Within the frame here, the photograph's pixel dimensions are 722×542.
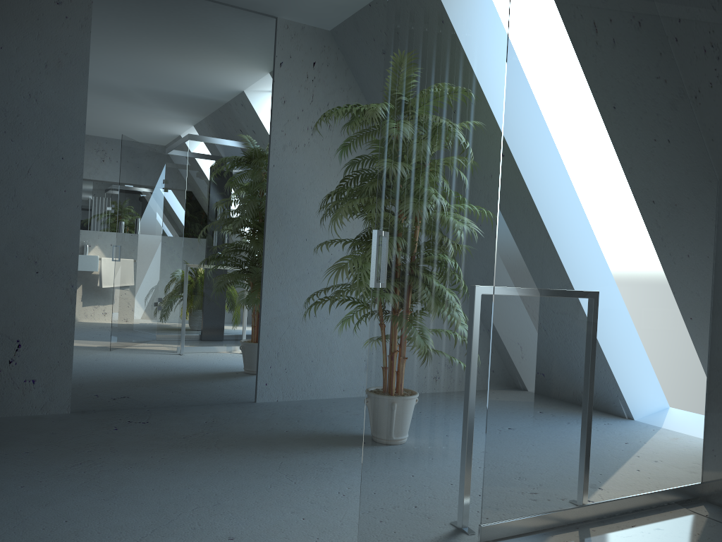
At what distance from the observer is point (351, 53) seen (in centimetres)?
419

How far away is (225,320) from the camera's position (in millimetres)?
3956

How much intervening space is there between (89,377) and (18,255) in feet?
2.55

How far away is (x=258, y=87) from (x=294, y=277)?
49.1 inches

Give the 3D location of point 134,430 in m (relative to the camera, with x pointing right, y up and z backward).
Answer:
(-1.17, -0.83, -3.23)

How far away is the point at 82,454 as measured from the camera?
280cm

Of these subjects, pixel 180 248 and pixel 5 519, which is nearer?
pixel 5 519

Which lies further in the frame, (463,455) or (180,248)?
(180,248)

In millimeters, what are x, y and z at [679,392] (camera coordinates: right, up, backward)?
(682, -261, -1340)

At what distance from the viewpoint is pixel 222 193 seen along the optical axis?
3.92 metres

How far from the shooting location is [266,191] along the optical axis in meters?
4.06

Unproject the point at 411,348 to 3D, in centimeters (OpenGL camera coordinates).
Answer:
(13, -20, -161)

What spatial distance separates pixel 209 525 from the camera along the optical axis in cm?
212

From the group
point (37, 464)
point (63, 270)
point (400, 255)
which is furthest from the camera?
point (63, 270)

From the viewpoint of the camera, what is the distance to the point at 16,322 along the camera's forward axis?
3.38 metres

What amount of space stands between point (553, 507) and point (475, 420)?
26cm

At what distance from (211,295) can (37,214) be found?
1073 mm

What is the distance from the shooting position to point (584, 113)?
1.44 metres

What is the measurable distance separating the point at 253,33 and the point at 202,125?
0.70 meters

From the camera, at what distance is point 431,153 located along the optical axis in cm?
160

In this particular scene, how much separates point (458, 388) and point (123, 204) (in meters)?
2.73

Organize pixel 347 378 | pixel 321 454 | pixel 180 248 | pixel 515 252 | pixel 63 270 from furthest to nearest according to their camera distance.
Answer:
pixel 347 378 → pixel 180 248 → pixel 63 270 → pixel 321 454 → pixel 515 252

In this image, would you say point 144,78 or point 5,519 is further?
point 144,78
